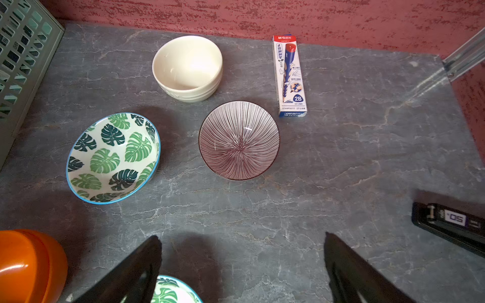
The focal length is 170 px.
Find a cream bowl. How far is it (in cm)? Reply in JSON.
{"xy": [187, 60], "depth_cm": 31.9}
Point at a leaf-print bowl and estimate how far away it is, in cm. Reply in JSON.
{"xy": [113, 158], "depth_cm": 27.2}
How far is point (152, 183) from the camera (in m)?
0.272
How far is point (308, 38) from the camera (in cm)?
39.6
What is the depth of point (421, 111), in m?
0.316
